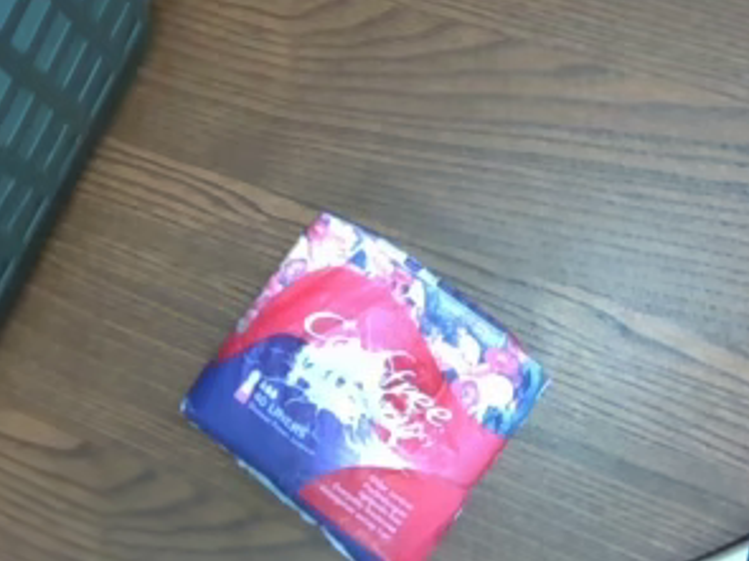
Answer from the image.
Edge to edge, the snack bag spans 0.130 metres.
